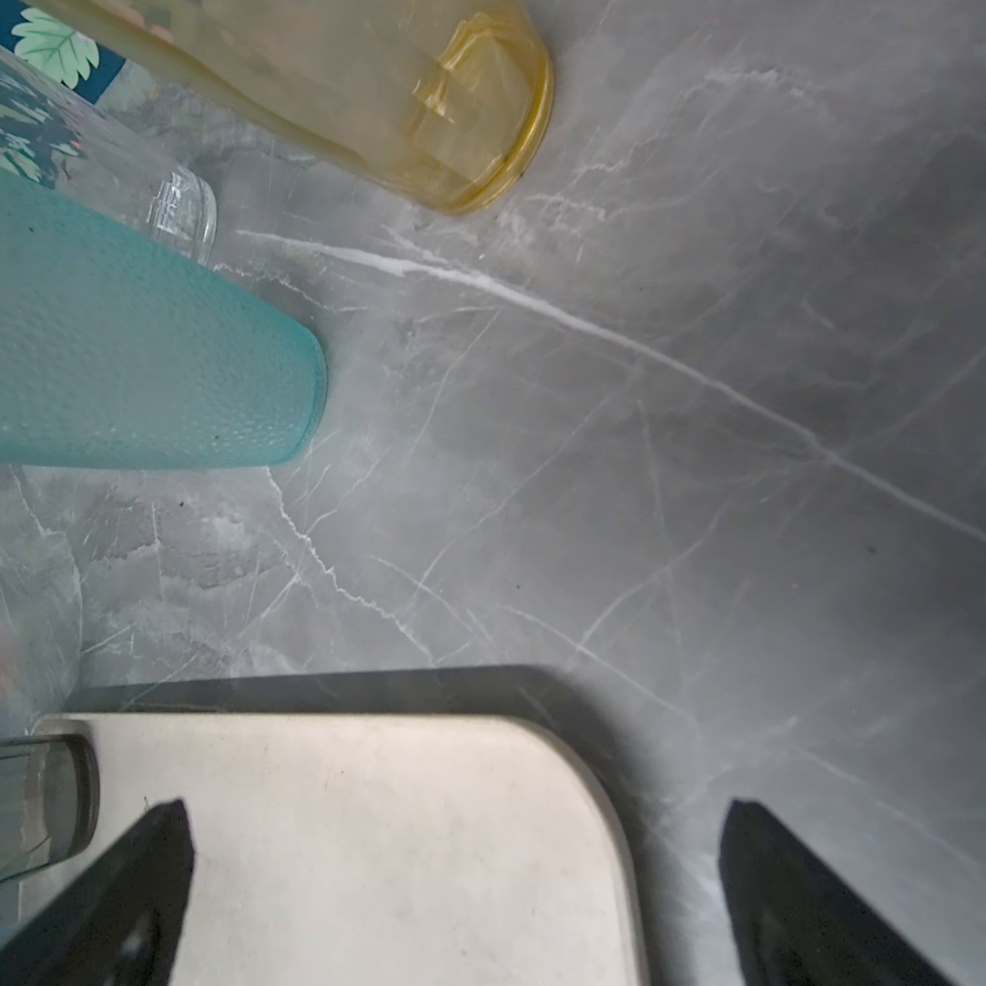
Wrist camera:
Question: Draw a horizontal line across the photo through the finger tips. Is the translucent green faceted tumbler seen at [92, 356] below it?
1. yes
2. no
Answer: 2

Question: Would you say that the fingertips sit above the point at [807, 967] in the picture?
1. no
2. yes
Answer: 2

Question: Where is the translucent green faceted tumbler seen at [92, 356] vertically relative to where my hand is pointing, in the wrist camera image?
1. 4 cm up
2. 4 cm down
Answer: 1

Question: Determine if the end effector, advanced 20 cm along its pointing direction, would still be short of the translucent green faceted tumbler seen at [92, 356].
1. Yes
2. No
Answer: 2

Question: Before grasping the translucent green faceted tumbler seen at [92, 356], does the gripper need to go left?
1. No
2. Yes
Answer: 2

